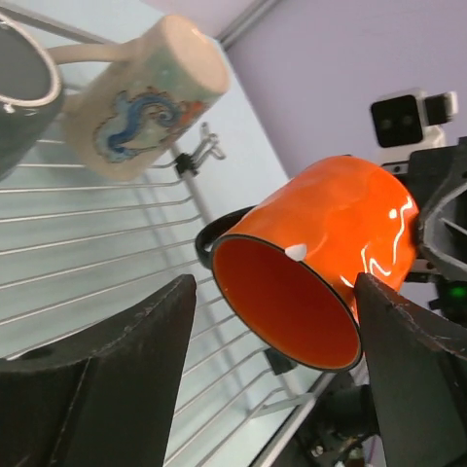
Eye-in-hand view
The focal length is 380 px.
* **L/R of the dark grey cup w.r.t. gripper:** Left.
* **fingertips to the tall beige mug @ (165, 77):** 220 mm.
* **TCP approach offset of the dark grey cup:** 133 mm.
